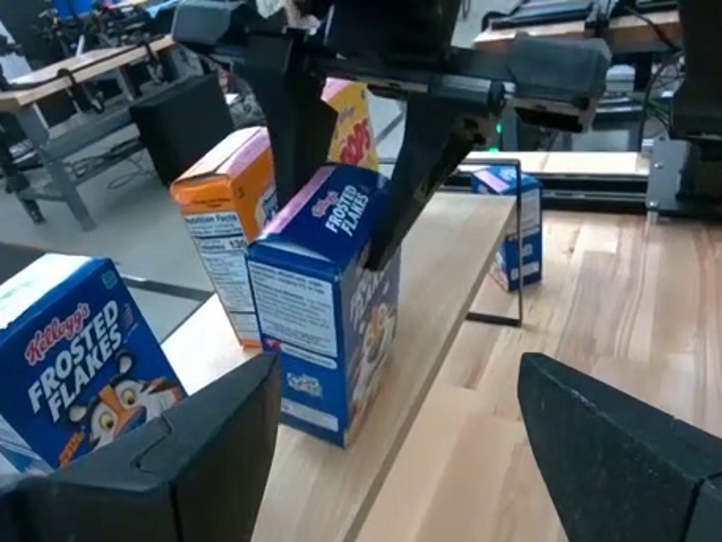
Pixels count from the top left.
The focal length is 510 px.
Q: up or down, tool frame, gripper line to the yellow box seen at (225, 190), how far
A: 12 mm up
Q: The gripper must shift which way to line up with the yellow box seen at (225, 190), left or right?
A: left
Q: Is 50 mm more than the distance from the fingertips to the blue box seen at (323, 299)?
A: nope
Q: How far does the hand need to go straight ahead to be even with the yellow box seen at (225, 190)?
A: 175 mm
